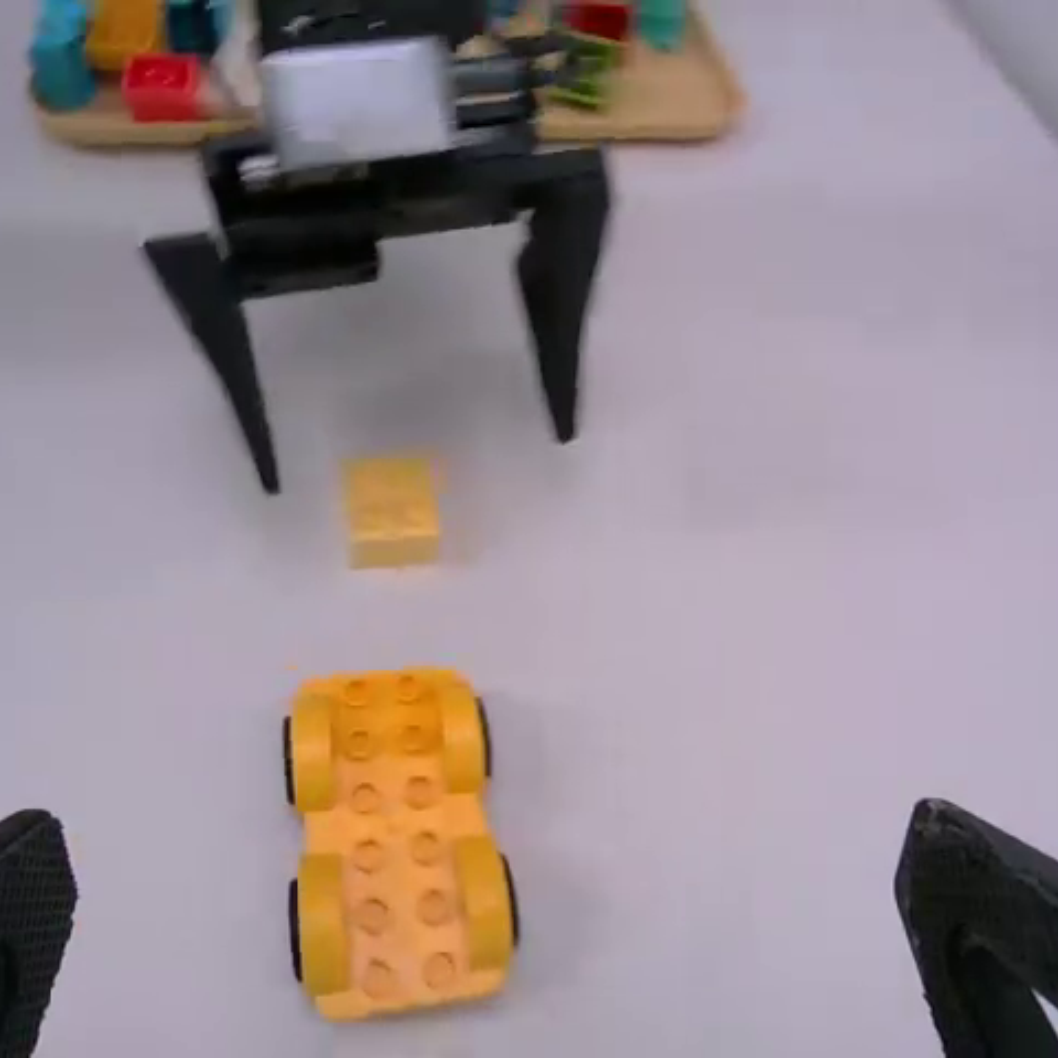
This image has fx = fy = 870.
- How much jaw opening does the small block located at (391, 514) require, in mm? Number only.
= 33
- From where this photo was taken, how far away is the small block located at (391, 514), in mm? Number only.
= 302
